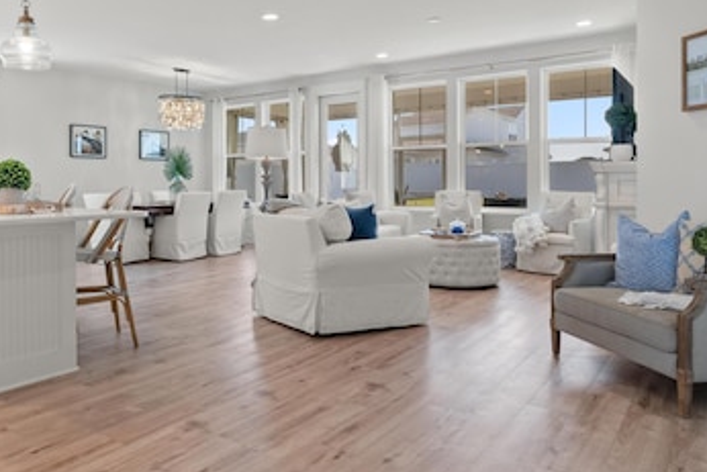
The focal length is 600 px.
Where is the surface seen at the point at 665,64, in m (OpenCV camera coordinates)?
(1.92, -1.11, 4.15)

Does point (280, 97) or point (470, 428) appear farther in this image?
point (280, 97)

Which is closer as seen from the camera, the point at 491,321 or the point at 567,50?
the point at 491,321

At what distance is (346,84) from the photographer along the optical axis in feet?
30.5

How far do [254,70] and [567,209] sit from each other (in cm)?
462

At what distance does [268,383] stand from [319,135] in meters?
6.83

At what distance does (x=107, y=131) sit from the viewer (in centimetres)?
902

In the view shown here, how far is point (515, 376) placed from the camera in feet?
12.3

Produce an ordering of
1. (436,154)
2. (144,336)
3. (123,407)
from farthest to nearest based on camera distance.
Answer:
(436,154), (144,336), (123,407)

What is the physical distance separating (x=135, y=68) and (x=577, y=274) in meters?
6.70

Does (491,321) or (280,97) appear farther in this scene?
(280,97)

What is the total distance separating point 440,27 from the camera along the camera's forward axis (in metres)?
6.65

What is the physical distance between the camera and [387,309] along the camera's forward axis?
4.63m

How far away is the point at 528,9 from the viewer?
19.9 feet

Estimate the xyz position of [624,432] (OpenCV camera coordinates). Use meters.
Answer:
(1.14, 0.84, 3.06)

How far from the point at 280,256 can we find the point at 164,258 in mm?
3699

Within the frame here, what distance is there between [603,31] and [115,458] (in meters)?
6.92

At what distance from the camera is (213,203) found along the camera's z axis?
819 cm

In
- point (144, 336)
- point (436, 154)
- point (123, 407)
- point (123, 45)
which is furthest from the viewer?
point (436, 154)

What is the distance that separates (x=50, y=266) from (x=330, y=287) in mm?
1942

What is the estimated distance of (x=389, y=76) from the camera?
8.92 metres

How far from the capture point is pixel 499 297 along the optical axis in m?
6.02

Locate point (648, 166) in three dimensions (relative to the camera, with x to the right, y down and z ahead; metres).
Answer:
(1.88, -0.49, 4.38)
